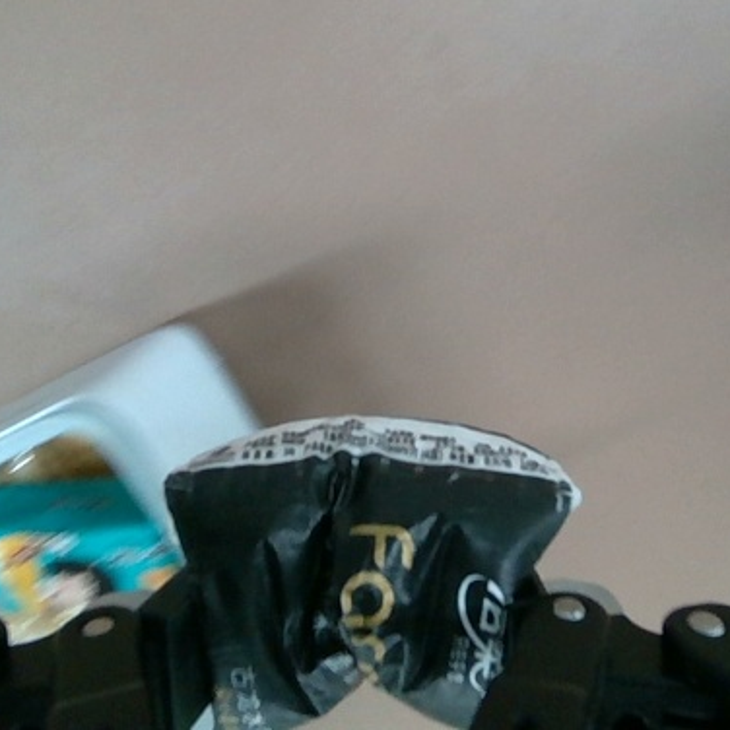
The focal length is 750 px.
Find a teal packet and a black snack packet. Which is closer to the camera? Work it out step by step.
Teal packet: pixel (22, 554), depth ≈ 30.1 cm
Black snack packet: pixel (360, 550), depth ≈ 11.1 cm
Depths: 11.1 < 30.1
Closer to the camera: black snack packet
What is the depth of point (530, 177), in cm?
37.3
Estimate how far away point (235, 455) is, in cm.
12.2
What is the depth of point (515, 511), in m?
0.115
